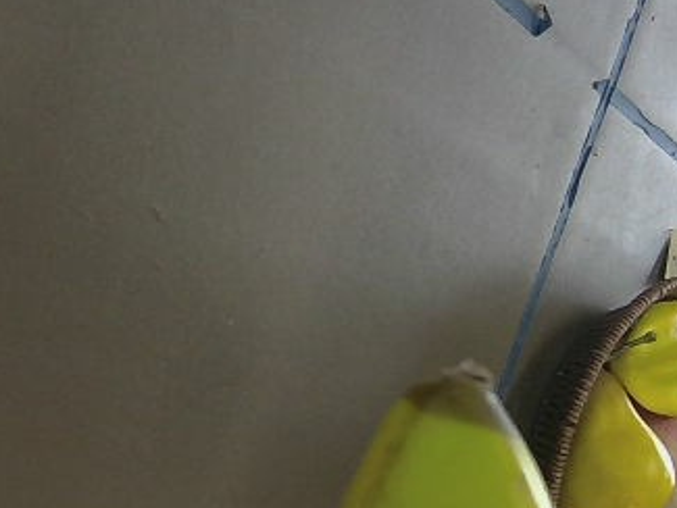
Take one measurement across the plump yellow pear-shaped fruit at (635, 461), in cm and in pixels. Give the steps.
True size ≈ 6.3 cm
Edges: (574, 442), (674, 473)
Size in pixels = √((674 - 574)² + (473 - 442)²) = 105 px
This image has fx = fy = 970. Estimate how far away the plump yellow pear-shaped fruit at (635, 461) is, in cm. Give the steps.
Depth = focal length · true size / size in pixels = 970 · 6.3 / 105 = 58.2 cm
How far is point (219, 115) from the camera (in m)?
0.38
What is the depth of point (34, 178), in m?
0.33
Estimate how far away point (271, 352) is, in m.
0.43
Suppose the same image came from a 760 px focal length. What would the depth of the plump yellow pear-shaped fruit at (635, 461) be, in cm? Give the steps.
Depth = focal length · true size / size in pixels = 760 · 6.3 / 105 = 45.6 cm
